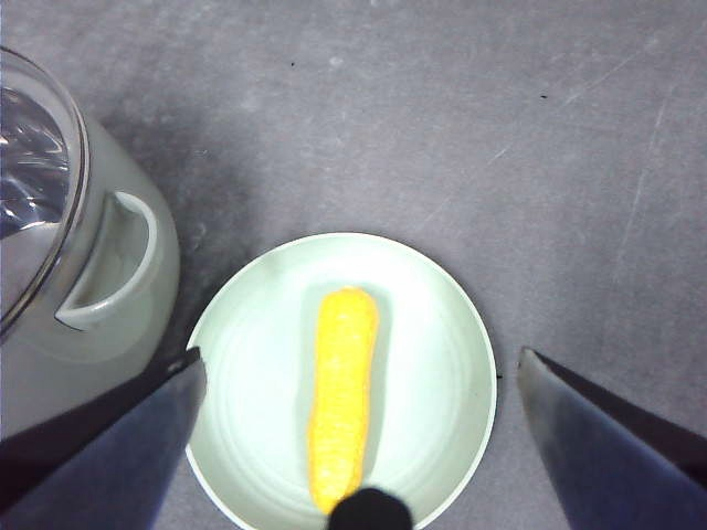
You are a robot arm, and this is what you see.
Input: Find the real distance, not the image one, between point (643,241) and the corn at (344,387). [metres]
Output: 0.242 m
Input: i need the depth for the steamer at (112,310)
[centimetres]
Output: 24.4 cm
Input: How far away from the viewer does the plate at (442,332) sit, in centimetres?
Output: 33.9 cm
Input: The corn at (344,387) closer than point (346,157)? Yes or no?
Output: yes
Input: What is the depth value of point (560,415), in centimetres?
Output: 10.9 cm
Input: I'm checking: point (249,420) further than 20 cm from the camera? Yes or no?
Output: yes
